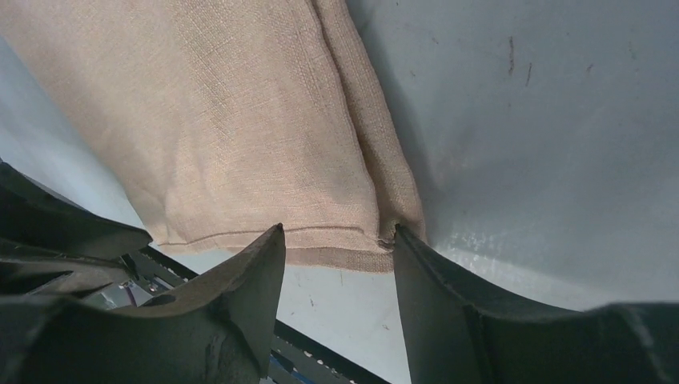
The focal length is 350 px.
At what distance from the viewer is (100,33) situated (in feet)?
0.62

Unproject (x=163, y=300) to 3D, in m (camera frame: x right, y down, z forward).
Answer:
(-0.038, 0.023, 0.073)

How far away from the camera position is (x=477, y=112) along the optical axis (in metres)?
0.10

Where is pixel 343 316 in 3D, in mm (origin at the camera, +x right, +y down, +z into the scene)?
(1, 82, 227)

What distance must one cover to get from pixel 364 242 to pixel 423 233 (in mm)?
31

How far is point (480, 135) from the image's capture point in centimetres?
10.8

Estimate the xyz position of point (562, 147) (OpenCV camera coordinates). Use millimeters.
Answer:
(62, -13, 97)

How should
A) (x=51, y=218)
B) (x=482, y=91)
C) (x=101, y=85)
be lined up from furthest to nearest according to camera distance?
(x=51, y=218) > (x=101, y=85) > (x=482, y=91)

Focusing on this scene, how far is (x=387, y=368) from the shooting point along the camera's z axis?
0.24m

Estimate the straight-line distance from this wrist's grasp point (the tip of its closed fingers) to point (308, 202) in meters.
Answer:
0.03

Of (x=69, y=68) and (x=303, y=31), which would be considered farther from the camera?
(x=69, y=68)

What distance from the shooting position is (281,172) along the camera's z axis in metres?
0.17

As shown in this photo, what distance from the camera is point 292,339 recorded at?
306 mm

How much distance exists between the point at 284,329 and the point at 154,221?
14.4 cm

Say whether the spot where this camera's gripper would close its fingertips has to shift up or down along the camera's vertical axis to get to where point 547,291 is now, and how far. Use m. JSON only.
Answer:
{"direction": "down", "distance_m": 0.020}

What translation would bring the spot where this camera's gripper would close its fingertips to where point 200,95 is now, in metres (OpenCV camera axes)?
(-0.068, -0.064, 0.019)

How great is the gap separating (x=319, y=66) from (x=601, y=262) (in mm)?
114

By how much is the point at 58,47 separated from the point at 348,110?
0.22m

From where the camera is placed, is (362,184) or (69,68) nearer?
(362,184)

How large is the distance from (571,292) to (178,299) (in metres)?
0.13

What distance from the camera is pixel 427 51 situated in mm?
102

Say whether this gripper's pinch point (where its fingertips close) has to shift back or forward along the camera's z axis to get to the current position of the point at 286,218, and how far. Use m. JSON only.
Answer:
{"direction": "forward", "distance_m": 0.037}

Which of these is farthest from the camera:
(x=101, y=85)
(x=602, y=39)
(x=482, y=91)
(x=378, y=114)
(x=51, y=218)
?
(x=51, y=218)

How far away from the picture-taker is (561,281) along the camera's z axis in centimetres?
12.2

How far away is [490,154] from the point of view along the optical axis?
11.0 cm

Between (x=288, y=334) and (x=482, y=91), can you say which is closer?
(x=482, y=91)
